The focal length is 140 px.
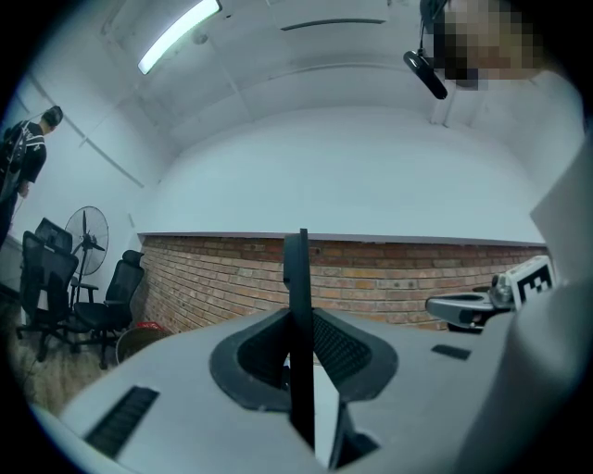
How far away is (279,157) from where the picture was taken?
3.382ft

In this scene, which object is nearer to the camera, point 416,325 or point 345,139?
point 416,325

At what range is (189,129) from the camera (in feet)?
5.18

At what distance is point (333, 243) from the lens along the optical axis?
0.81 metres

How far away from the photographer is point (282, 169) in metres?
0.96

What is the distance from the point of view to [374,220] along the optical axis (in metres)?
0.66

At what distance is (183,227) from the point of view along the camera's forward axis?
1.01 meters

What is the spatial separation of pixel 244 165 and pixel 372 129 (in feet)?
3.87

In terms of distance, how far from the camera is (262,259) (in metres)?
0.88

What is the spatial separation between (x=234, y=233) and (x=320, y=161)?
772 millimetres

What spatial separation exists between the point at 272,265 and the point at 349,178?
72.3cm

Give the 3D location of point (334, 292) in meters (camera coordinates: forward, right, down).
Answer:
(0.706, 0.195, 0.296)

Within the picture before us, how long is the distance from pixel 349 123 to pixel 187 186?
1.80m

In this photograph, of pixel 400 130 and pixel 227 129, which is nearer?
pixel 400 130

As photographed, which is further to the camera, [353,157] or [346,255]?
[353,157]

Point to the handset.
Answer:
(297, 269)

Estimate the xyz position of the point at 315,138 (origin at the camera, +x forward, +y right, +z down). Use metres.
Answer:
(1.041, 0.152, -0.844)

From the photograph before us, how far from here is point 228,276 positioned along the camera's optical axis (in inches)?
34.96
